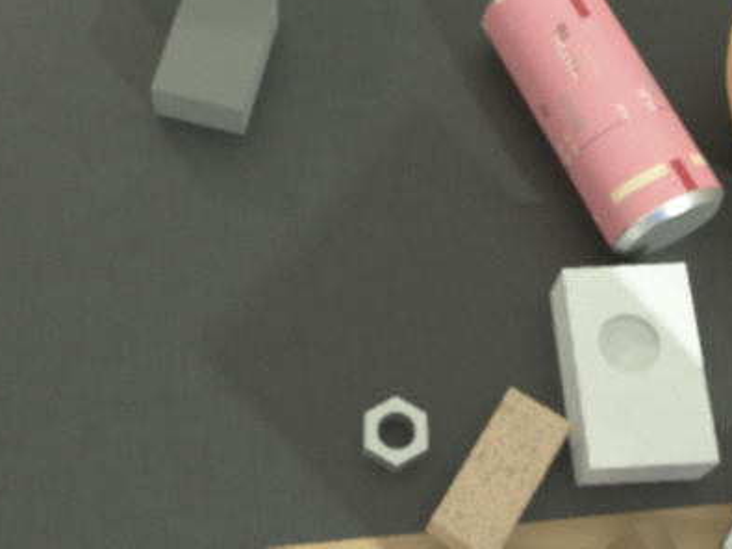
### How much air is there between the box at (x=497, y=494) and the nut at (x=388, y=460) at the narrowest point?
1.7 cm.

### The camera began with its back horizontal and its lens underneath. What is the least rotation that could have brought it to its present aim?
21°.

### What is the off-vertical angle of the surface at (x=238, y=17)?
90°.

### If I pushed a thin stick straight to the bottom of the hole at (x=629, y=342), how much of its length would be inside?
0.6 cm.

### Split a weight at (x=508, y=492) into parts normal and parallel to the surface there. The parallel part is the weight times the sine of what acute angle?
0°.

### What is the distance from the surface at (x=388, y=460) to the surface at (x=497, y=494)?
4.7 cm.

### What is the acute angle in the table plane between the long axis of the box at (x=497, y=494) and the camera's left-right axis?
58°.

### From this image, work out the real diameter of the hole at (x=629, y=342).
2.6 cm.

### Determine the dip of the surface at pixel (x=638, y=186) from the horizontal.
31°.

